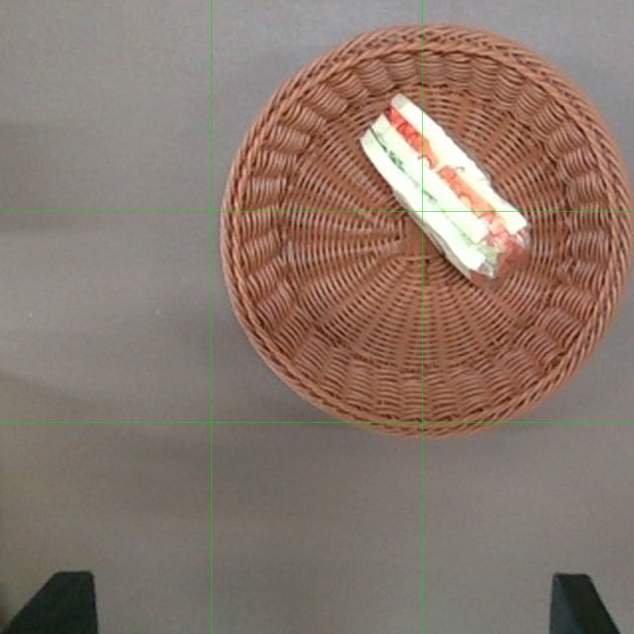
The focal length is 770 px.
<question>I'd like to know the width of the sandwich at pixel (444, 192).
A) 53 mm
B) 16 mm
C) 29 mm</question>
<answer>A</answer>
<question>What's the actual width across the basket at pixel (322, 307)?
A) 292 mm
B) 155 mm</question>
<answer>A</answer>
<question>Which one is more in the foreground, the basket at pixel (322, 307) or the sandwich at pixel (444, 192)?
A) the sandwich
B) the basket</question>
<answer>A</answer>
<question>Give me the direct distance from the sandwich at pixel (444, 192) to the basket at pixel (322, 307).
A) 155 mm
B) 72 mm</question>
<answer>A</answer>
